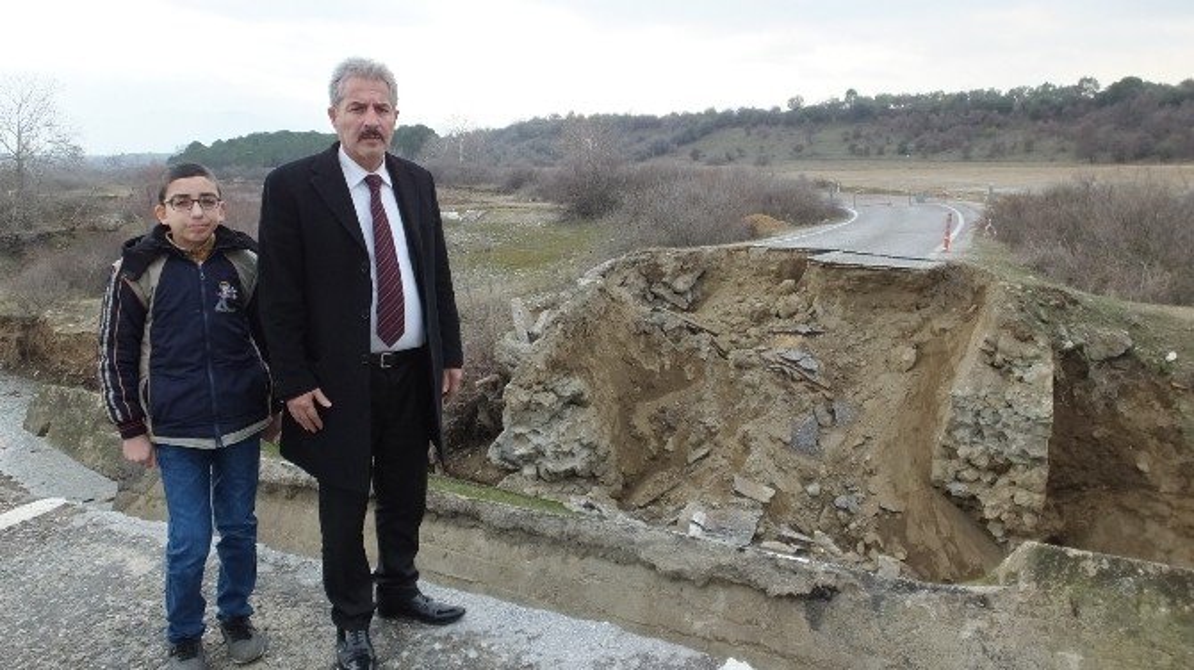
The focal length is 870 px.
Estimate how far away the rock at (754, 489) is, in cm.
793.8
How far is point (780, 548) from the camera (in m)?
7.19
